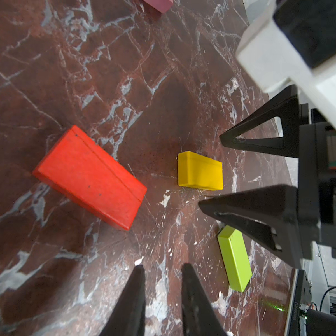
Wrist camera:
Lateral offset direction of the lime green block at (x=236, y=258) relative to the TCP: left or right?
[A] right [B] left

[A]

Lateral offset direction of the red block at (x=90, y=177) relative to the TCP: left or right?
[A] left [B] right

[A]

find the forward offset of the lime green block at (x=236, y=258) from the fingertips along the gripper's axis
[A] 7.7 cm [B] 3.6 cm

[A]

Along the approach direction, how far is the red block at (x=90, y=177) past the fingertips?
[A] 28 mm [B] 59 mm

[A]

